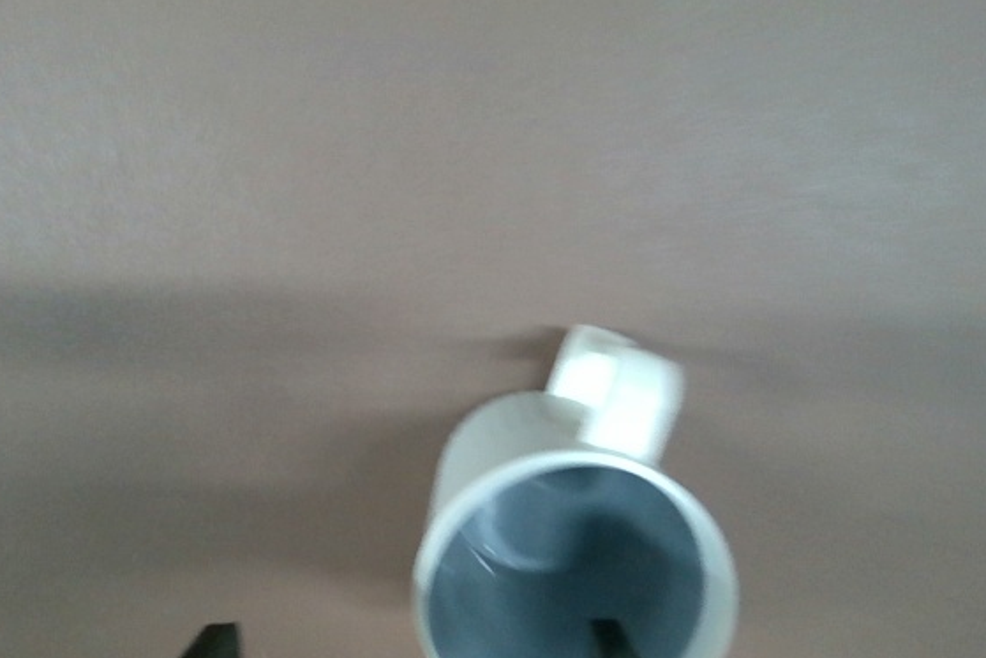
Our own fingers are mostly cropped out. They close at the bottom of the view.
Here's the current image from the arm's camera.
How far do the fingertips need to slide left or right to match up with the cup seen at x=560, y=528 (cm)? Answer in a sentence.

It comes to 4.9 cm to the right.

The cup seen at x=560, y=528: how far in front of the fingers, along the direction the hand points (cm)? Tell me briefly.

9.3 cm or so.

